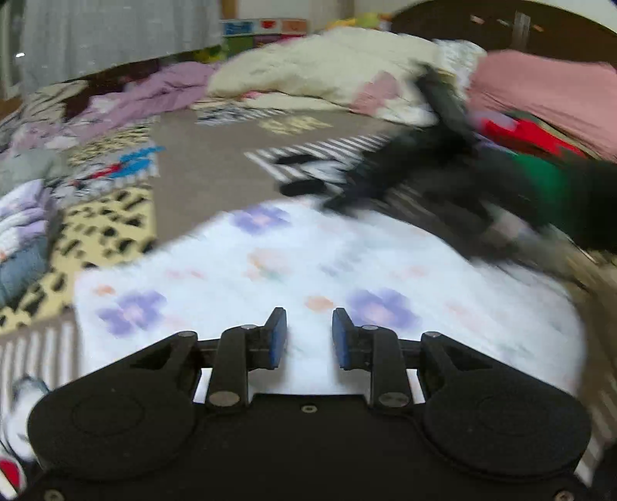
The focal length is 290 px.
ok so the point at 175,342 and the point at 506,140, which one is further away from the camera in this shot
The point at 506,140.

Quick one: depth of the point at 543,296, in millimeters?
Approximately 196 mm.

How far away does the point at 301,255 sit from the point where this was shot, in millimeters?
Approximately 246 mm.

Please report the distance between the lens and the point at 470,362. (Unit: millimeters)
Approximately 73 mm.

